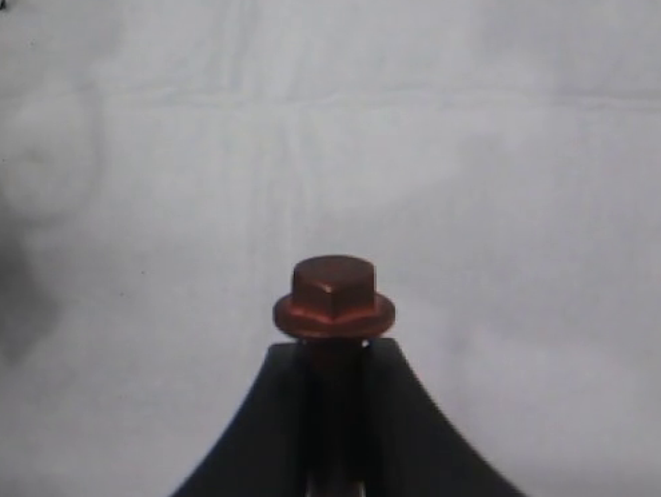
The point at 383,353 nearer to the lens than the point at 516,120? Answer yes or no.

Yes.

So how far is the point at 578,266 from the point at 620,464?

Just about 0.068 metres.

If you stretched a string from the point at 421,405 straight to the point at 206,285, how long would it be?

~0.159 metres

Compare the point at 620,464 with the point at 421,405: which one is closer to the camera?

I'd say the point at 421,405.

Say the depth of the point at 206,285.

It's roughly 0.243 metres from the lens.

How far into the scene is the point at 578,266, counting from the camera?

Looks like 0.239 metres.

Distance of the point at 99,289 from camera < 0.4 metres? Answer yes or no.

Yes.

